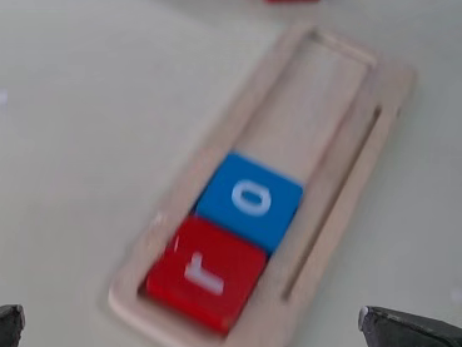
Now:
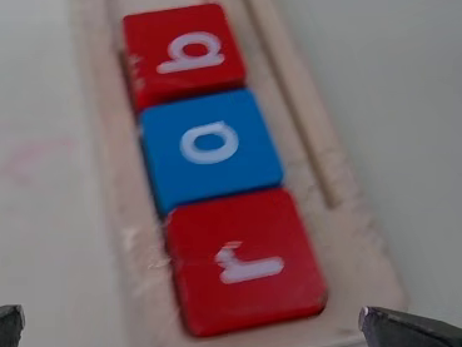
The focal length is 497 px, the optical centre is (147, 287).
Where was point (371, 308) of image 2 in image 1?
on the gripper
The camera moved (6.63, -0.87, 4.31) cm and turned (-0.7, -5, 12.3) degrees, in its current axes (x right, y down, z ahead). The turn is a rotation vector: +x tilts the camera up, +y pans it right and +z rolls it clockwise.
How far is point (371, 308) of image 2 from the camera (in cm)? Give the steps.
In image 1: it moves with the camera, so can't triangulate
Depth by eye ≈ 9.5 cm
